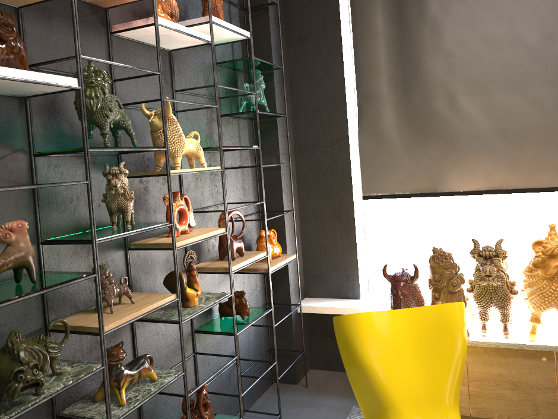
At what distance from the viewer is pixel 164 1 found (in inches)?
99.8

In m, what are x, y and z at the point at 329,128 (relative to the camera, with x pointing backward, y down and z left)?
(-3.90, -0.60, -0.37)

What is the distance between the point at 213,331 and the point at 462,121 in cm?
211

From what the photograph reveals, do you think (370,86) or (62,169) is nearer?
(62,169)

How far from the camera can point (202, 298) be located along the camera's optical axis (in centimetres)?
279

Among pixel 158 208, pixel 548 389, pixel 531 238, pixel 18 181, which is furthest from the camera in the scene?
pixel 531 238

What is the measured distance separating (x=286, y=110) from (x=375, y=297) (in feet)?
5.06

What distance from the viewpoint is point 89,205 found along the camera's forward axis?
188cm

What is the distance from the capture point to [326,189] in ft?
13.0

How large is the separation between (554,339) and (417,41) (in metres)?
2.04

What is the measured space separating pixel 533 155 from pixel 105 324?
9.20 feet

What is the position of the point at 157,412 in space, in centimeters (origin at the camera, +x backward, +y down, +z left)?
(-266, 100, 60)

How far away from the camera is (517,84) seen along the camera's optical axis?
3.39m

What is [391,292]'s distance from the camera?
10.5 ft

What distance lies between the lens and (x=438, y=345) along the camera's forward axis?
2.53m

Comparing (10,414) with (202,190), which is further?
(202,190)

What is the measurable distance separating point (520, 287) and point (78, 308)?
3.00 meters

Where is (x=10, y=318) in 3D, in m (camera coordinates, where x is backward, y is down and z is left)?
(-1.88, 0.39, 0.95)

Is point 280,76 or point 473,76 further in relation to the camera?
point 280,76

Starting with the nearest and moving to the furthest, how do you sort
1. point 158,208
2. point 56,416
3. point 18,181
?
point 18,181
point 56,416
point 158,208

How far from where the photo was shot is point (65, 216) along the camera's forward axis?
212 centimetres

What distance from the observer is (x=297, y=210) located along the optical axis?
404cm

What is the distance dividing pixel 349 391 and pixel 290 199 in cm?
141
